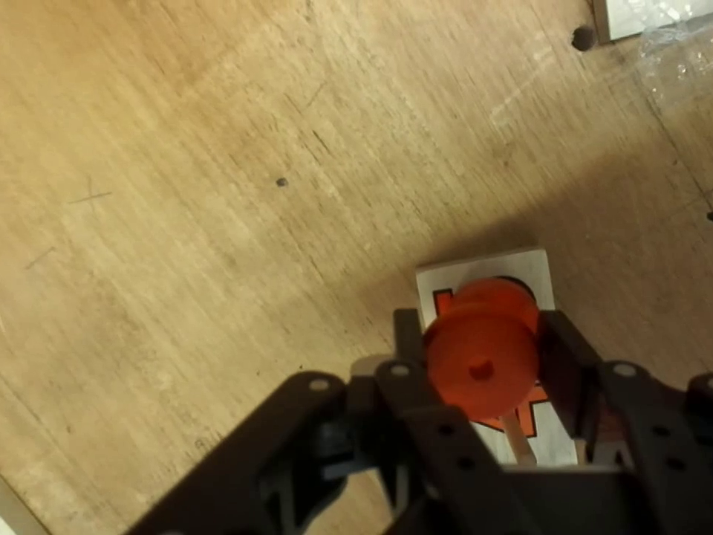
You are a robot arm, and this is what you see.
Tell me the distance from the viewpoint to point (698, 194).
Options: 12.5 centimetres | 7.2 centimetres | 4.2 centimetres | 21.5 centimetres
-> 21.5 centimetres
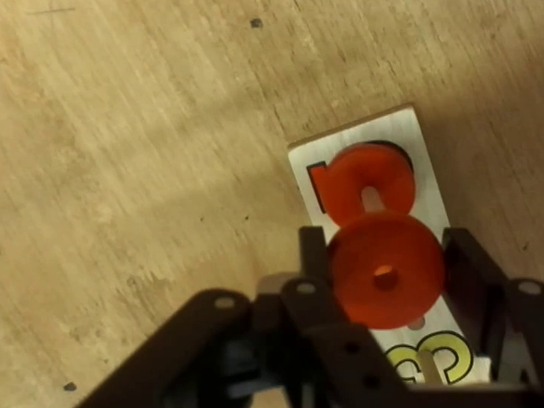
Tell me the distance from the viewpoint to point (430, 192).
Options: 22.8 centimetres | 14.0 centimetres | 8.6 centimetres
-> 22.8 centimetres
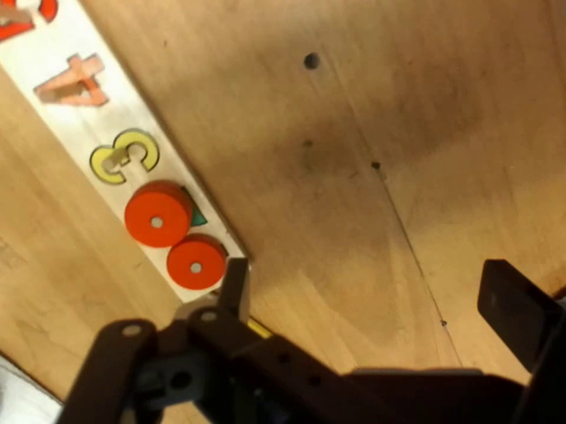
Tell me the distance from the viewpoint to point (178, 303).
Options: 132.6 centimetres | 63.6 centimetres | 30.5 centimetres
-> 30.5 centimetres
